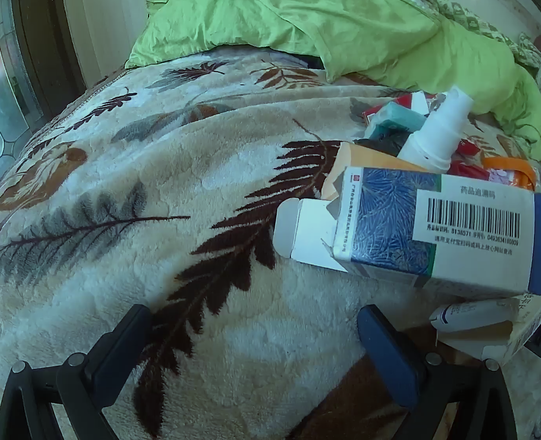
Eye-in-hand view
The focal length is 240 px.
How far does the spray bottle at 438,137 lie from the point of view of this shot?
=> 96 mm.
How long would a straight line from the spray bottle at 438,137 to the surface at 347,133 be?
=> About 125 mm.
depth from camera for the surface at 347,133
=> Approximately 213 mm.
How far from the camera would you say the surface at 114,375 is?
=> The camera is 58 mm from the surface at 114,375.
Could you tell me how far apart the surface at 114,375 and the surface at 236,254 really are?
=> ~82 mm
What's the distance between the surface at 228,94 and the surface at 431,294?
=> That's roughly 301 mm.
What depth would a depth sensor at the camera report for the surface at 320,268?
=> Close to 120 mm.
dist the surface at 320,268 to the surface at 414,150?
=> Best guess: 82 mm.
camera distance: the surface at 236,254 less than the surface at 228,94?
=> Yes.
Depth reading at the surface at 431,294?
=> Estimated at 112 mm.
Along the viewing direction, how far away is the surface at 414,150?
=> Maybe 109 mm.
